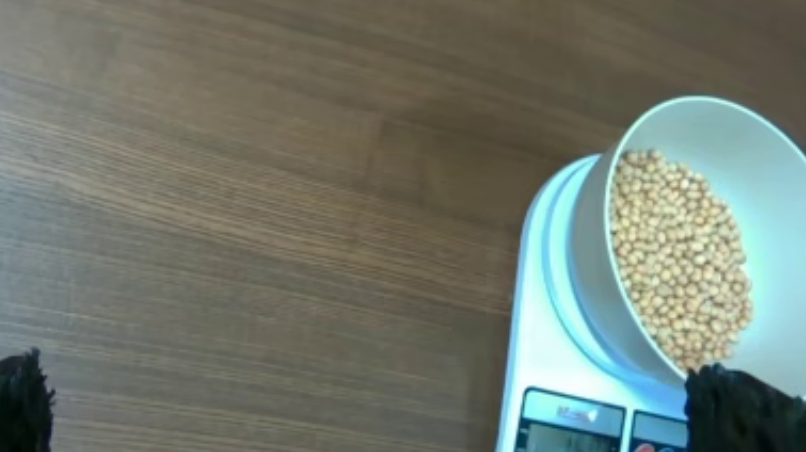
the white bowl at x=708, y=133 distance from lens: 41.2 centimeters
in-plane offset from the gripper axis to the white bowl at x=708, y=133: right: 19.3 centimeters / down: 9.7 centimeters
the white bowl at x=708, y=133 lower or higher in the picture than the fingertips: higher
